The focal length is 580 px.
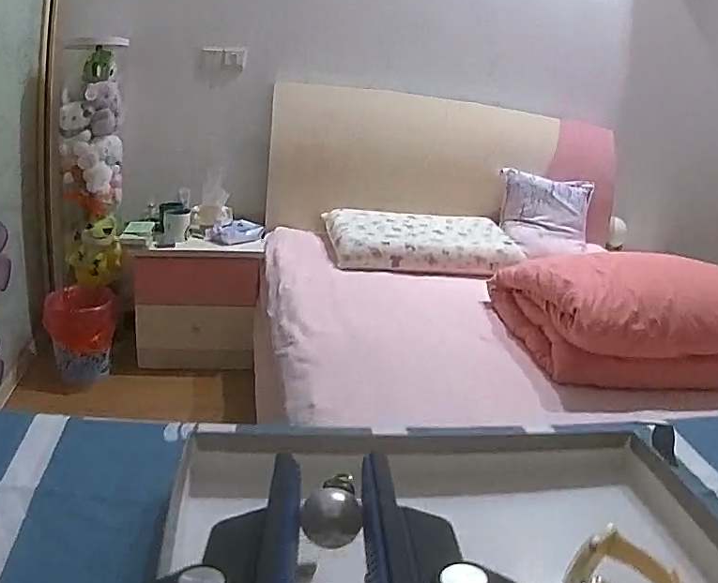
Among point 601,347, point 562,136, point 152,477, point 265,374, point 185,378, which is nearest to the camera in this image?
point 152,477

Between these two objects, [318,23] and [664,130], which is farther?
[664,130]

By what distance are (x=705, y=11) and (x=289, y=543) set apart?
3153mm

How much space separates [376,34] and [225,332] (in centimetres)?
125.5

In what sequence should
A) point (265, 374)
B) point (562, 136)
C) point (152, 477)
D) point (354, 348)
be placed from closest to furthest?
point (152, 477) < point (354, 348) < point (265, 374) < point (562, 136)

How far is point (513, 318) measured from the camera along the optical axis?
1.50 metres

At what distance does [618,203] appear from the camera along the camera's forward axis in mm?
2467

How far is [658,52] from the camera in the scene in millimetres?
2284

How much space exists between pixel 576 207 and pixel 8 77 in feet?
7.09

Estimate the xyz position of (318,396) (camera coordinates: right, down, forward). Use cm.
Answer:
(-7.7, 20.0, 109.2)

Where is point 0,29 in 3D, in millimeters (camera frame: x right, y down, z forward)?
(-1085, -833, 1392)

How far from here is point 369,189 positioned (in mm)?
2165

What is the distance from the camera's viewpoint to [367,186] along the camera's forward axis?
216.2 centimetres

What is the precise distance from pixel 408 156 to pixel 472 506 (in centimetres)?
193.0

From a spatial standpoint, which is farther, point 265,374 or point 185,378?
point 185,378

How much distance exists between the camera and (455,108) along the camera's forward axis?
2156mm

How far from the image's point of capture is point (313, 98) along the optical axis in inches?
80.94

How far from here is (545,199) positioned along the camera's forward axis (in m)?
2.18

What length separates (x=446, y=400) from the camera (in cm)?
112.1

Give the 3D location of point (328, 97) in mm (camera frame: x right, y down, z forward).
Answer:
(-110, -727, 2065)

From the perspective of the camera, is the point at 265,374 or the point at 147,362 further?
the point at 147,362

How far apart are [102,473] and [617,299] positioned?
1.14 meters

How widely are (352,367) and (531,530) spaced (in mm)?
890
